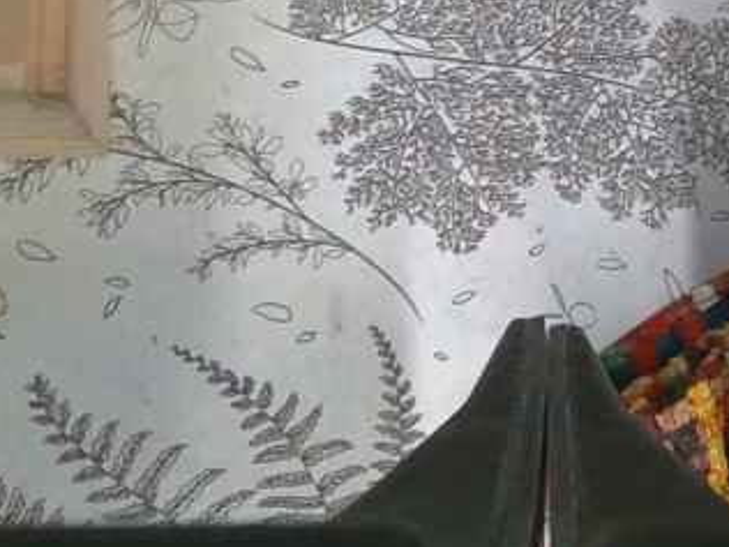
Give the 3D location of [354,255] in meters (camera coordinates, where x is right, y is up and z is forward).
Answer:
(-0.001, 0.004, 0.236)

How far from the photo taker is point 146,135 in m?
0.23

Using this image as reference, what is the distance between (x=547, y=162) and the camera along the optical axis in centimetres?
24.2

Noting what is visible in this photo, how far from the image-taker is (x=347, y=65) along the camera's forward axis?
0.24 metres

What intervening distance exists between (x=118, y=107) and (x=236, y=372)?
6.5 centimetres

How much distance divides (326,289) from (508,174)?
0.170ft

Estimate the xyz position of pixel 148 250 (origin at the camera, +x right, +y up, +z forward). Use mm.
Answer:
(-46, 5, 232)

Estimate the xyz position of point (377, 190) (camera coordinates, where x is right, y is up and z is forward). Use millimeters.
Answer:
(4, 20, 238)

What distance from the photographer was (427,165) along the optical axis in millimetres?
239

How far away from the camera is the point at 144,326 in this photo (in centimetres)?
23.1

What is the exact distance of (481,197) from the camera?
23.9 cm

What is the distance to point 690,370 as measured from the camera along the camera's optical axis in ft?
0.71

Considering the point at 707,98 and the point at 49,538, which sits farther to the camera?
the point at 707,98

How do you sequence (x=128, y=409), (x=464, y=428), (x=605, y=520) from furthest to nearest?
(x=128, y=409)
(x=464, y=428)
(x=605, y=520)

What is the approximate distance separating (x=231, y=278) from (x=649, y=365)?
9.7cm

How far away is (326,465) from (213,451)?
0.02 m

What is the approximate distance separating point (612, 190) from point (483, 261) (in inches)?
1.49

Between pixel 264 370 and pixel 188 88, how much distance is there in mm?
66

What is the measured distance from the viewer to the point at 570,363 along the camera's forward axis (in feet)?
0.40

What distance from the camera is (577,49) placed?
0.24m

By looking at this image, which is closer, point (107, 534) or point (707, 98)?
point (107, 534)

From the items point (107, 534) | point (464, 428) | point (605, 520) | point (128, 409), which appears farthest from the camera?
point (128, 409)

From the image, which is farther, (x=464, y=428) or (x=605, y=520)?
(x=464, y=428)
